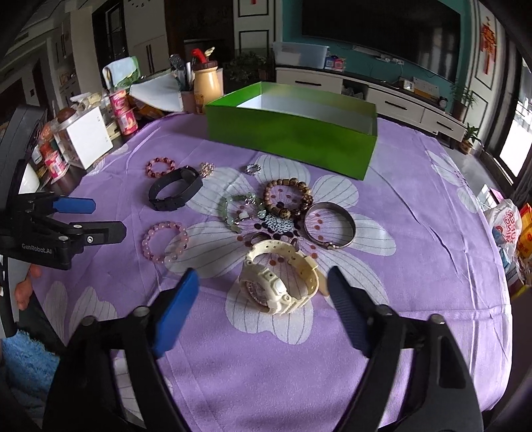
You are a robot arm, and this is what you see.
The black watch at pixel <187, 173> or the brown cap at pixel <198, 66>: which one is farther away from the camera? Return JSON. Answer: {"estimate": "brown cap"}
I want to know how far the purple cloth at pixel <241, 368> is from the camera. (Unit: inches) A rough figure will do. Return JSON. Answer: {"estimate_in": 5}
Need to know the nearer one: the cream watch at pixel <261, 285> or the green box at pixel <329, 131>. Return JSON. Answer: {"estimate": "cream watch"}
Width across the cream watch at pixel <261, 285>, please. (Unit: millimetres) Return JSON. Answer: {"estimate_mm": 59}
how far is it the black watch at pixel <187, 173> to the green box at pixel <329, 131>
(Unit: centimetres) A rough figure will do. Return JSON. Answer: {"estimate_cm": 20}
